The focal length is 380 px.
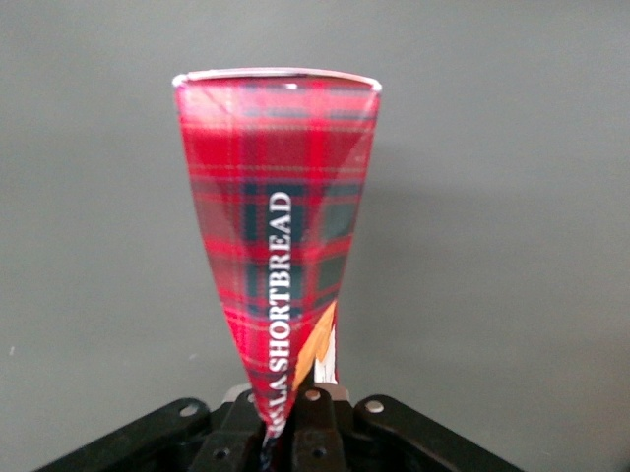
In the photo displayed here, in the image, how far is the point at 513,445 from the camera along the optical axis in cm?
51.8

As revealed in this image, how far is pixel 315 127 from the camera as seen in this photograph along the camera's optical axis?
0.235ft

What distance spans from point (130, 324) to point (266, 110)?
0.444 metres

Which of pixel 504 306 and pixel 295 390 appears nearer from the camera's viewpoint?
pixel 295 390

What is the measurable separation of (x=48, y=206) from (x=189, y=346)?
0.699ft

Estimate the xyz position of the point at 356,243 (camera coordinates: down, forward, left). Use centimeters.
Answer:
(0.2, 41.0, -4.2)

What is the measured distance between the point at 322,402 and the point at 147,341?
0.400 m

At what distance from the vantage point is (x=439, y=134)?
0.371 m

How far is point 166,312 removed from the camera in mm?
436

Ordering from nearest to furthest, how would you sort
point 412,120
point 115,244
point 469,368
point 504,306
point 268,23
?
point 268,23 < point 412,120 < point 115,244 < point 504,306 < point 469,368

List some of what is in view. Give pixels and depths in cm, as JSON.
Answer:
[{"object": "tartan box", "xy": [280, 236], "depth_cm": 7.7}]

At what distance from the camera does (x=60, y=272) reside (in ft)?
1.374

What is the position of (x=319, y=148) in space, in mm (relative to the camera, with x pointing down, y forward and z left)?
(-18, 73, 0)

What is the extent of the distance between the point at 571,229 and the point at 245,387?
1.358 feet

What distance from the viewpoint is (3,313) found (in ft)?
1.427

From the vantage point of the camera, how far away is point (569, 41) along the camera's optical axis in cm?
34.3

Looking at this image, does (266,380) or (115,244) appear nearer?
(266,380)

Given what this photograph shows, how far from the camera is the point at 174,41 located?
341 millimetres
